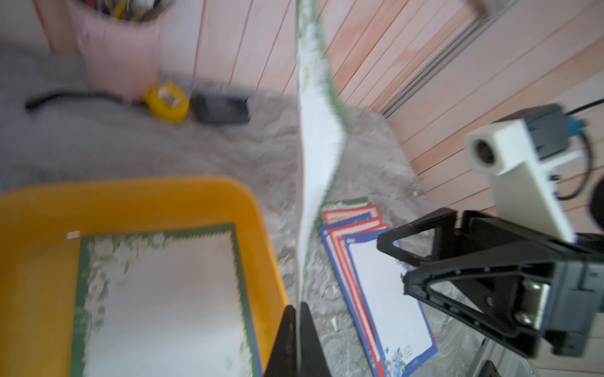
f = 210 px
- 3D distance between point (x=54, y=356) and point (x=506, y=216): 392 millimeters
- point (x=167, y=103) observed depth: 325 millimeters
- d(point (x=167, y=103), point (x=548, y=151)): 415 millimeters
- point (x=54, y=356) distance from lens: 185 millimeters
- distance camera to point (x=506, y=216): 161 millimeters
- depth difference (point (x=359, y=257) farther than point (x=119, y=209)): 180 millimeters
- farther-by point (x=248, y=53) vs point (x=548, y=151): 303 millimeters
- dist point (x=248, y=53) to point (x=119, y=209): 356 millimeters
